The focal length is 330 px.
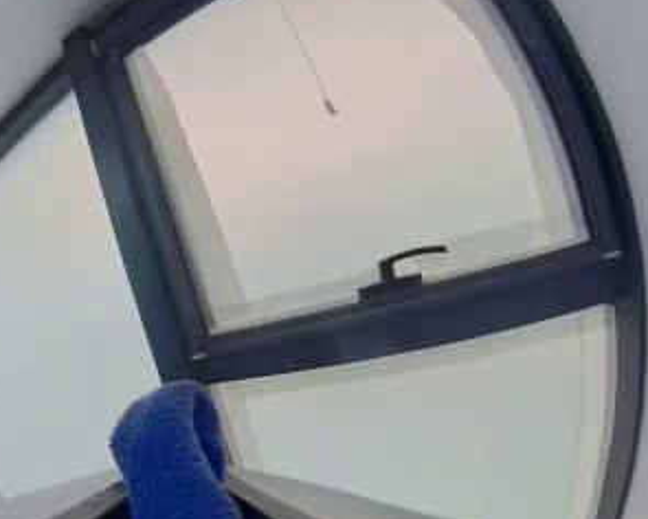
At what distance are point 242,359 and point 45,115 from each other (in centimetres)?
92.6

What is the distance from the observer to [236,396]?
72.3 centimetres

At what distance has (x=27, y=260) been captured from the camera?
30.41 inches

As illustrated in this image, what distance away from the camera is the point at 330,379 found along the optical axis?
69.4cm

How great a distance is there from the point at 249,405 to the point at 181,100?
74.3 centimetres

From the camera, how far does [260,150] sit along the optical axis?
2.273 ft

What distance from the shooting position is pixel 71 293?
75.4 cm

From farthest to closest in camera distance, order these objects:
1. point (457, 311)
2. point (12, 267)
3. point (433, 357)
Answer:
point (12, 267)
point (433, 357)
point (457, 311)

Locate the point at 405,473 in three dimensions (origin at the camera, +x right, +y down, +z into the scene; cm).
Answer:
(21.1, 45.3, 68.2)

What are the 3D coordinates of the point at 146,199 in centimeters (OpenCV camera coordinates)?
(-37.0, -14.4, 64.4)

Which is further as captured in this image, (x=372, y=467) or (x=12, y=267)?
(x=12, y=267)

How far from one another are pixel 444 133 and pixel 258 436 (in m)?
0.756

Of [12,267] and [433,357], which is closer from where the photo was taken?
[433,357]

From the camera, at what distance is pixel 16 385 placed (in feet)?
2.718

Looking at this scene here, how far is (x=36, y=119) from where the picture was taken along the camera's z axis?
71.9 centimetres

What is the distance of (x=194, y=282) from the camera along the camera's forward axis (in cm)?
68.8

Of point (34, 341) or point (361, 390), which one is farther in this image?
point (34, 341)

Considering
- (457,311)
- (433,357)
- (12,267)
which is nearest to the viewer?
(457,311)

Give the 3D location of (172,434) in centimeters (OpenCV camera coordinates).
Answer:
(-3.3, 4.1, 6.5)

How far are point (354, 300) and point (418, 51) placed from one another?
19.43 inches

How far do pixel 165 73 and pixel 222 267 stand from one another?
1.625 ft

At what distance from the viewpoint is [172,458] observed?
60mm

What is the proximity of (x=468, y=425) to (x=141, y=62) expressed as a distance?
3.597 ft
